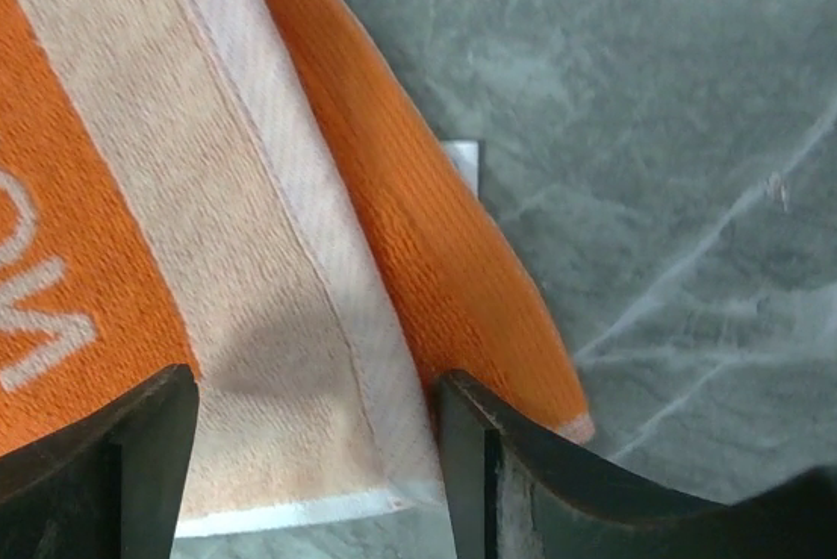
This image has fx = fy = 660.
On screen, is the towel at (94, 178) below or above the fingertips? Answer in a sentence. The towel at (94, 178) appears above the fingertips in the frame.
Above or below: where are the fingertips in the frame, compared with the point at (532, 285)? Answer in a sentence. The fingertips appear below the point at (532, 285) in the frame.
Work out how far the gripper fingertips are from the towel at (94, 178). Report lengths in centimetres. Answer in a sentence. From the end effector fingertips to the towel it is 7.0 cm.
